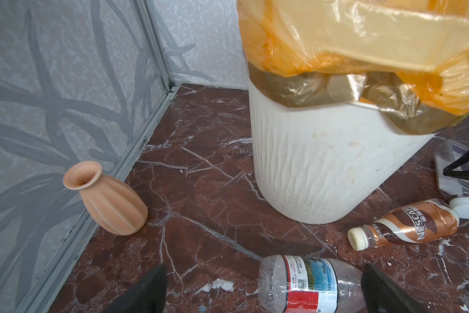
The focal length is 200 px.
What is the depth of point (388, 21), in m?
0.108
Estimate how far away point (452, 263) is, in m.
0.323
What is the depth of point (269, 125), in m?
0.214
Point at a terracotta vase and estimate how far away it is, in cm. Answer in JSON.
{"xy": [114, 204], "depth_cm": 25.9}
